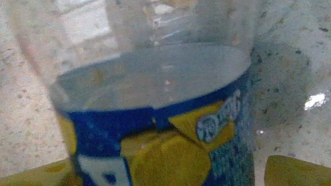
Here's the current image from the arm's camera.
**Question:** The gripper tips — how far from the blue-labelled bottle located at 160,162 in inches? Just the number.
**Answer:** 1.6

